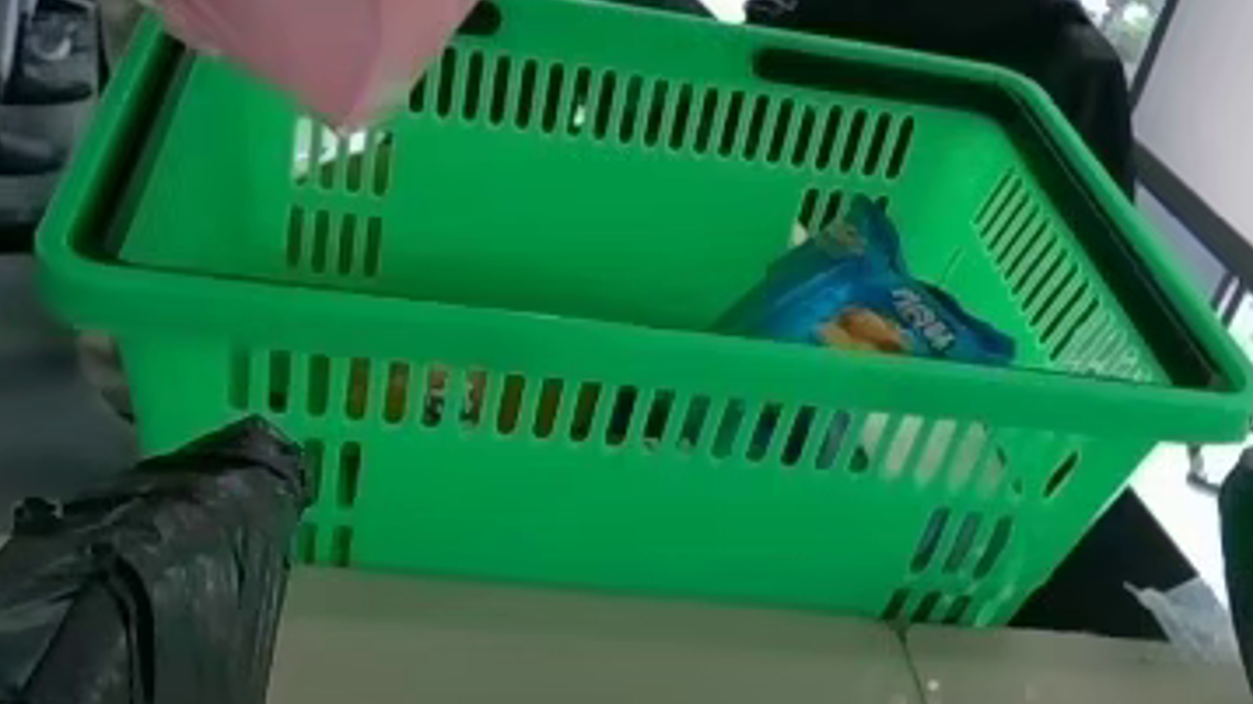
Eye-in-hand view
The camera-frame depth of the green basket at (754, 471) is 47.7 centimetres.
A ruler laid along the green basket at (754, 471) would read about 39.9 centimetres.
